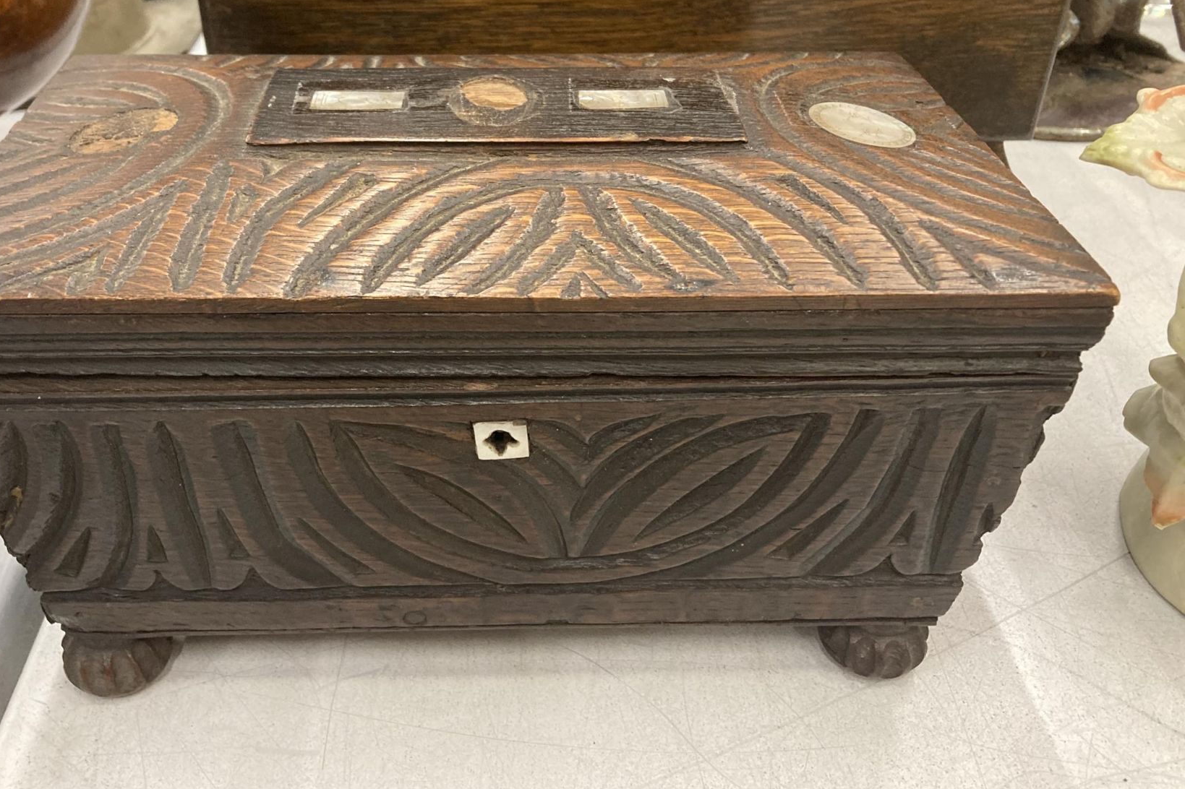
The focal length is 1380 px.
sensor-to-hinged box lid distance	14.1 inches.
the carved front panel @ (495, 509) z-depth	14.4 inches.
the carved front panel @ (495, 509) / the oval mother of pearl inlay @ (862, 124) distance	6.0 inches.
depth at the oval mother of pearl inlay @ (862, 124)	15.6 inches.
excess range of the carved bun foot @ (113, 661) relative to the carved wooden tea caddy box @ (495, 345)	2.3 inches.
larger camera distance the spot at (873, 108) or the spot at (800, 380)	The spot at (873, 108).
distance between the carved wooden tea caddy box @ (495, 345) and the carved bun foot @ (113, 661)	6.1 inches.
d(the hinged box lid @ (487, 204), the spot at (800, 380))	3.6 inches.
